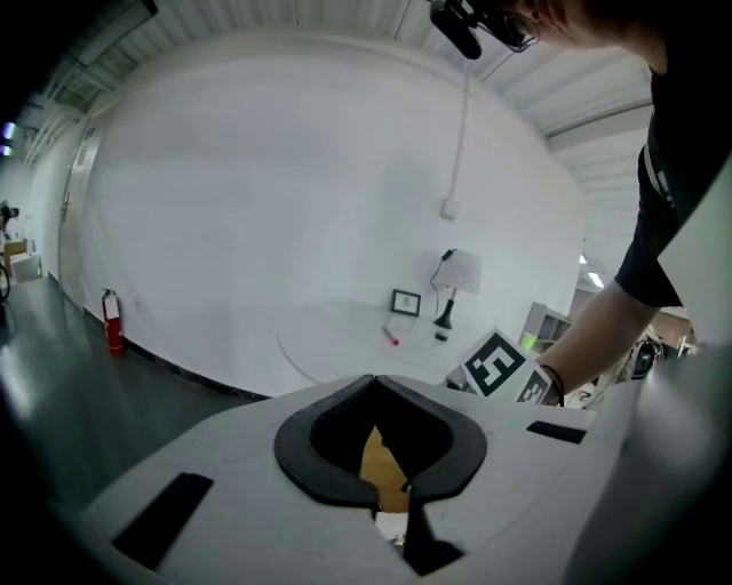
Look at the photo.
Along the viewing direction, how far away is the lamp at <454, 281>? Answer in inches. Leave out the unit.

27.6

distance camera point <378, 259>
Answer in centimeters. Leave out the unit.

81.2

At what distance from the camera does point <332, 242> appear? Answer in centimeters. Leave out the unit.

76.0

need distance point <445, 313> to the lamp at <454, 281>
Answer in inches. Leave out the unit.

7.2

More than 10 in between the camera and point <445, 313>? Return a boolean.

True

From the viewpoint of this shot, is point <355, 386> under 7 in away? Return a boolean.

True

